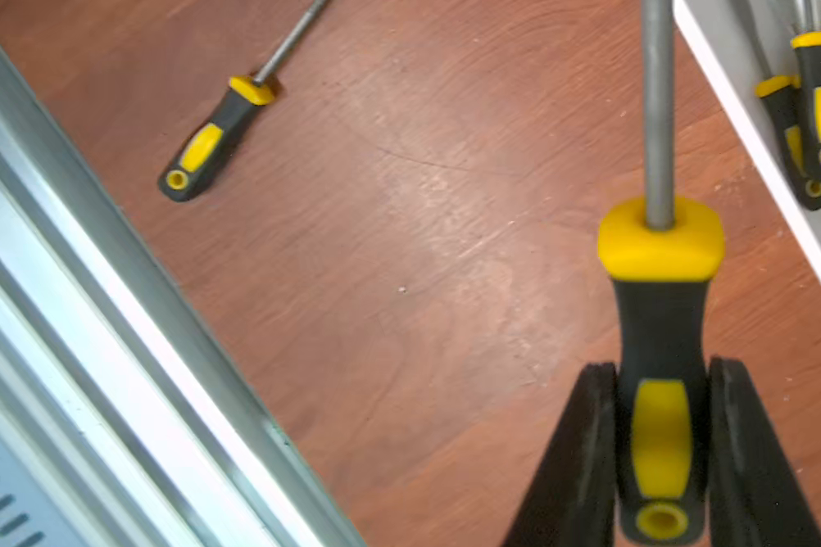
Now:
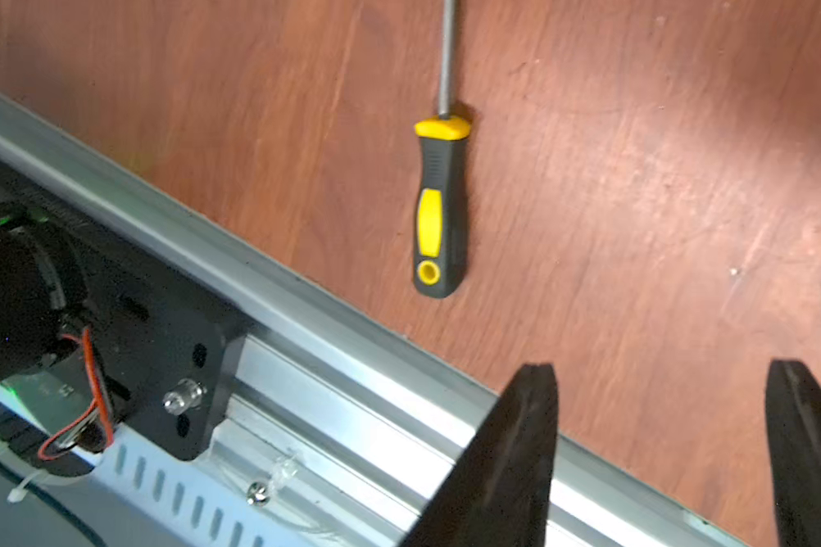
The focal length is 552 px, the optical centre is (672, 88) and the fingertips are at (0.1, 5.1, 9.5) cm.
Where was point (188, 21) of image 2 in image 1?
out of view
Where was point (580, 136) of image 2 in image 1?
[350, 151]
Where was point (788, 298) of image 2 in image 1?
[426, 321]
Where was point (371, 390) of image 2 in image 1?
[55, 225]
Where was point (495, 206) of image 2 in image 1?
[258, 159]
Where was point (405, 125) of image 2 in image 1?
[223, 67]
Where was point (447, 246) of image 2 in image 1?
[204, 170]
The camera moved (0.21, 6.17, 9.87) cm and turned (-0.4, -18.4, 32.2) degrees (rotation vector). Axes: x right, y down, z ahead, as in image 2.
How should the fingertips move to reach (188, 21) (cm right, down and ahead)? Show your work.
In image 1: out of view, so can't triangulate
Estimated depth ≈ 20.7 cm
Right of the camera ≈ -18.2 cm
Down from the camera ≈ -2.3 cm
From the fingertips = (right, down, depth) − fingertips = (-18.2, -2.3, 20.7) − (0.1, 5.1, 9.5) = (-18.3, -7.4, 11.2) cm
Would closing now pinch that exact spot? no
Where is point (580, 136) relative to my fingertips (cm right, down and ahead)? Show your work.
In image 1: (350, 151)
Lens distortion: small
Without the rotation = (350, 151) rotated by (0.4, 18.4, -32.2) degrees = (619, 240)
Shift in y = 240 − 136 = 104 px
Pixels from centre = 240 − 88 = 152 px
Depth = (focal length × move down − pixels from centre × move ahead) / shift = (552 × 6.17 − 152 × 9.87) / 104 = (3405.84 − 1500.24) / 104 = 1905.6 / 104 = 18.3 cm
Right of the camera = (x − centre x) × depth / focal length = (580 − 672) × 18.3 / 552 = -3.1 cm
Down from the camera = (y − centre y) × depth / focal length = (136 − 88) × 18.3 / 552 = 1.6 cm
From the fingertips = (right, down, depth) − fingertips = (-3.1, 1.6, 18.3) − (0.1, 5.1, 9.5) = (-3.2, -3.5, 8.8) cm
Would closing now pinch that exact spot? no
